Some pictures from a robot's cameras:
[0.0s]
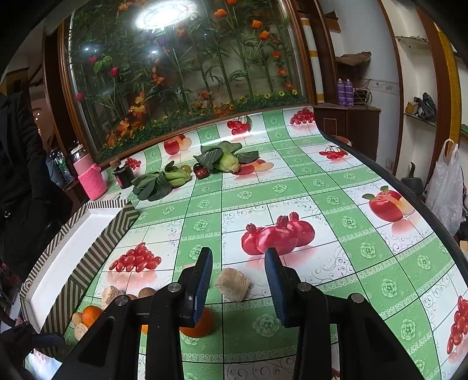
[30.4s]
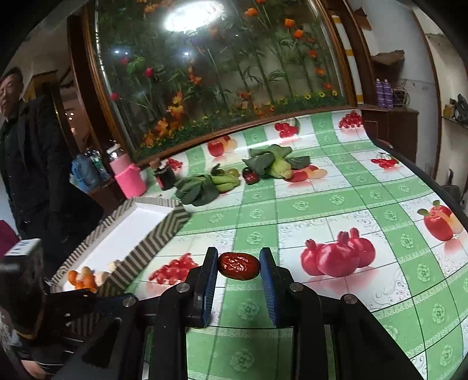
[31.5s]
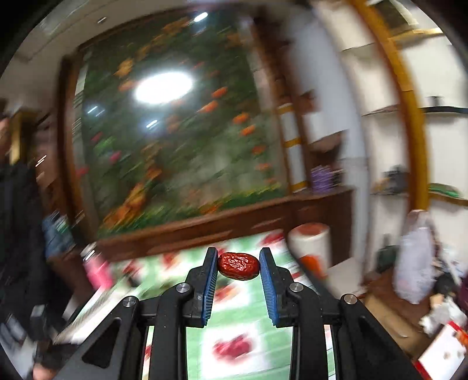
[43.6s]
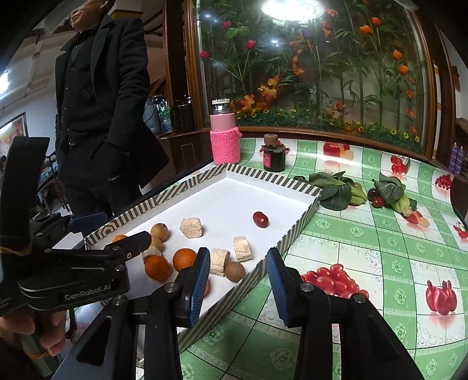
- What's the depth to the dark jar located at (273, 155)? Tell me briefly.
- 41.4 centimetres, roughly.
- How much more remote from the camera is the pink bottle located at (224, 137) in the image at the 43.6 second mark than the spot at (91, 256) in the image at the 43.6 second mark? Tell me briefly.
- Approximately 35.3 centimetres.
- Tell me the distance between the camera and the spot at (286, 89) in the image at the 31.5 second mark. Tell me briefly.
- Close to 138.3 centimetres.
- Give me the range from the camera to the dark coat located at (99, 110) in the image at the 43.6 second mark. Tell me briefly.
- 39.8 centimetres from the camera.
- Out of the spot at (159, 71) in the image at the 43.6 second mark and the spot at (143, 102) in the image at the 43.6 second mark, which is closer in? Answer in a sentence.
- It's the spot at (143, 102) in the image at the 43.6 second mark.
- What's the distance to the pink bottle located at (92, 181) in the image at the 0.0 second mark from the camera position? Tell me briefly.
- Maybe 43.2 centimetres.
